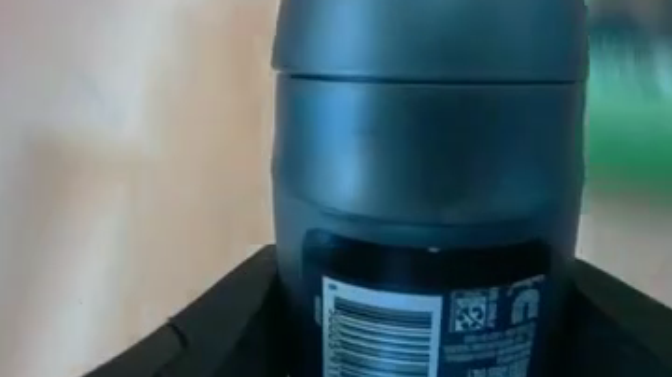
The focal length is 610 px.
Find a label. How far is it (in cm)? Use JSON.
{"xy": [428, 355], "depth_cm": 7.6}
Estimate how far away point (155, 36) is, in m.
0.195
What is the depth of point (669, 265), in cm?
16.9
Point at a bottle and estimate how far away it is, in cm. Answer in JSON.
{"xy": [432, 49], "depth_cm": 6.9}
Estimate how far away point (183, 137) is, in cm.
18.5
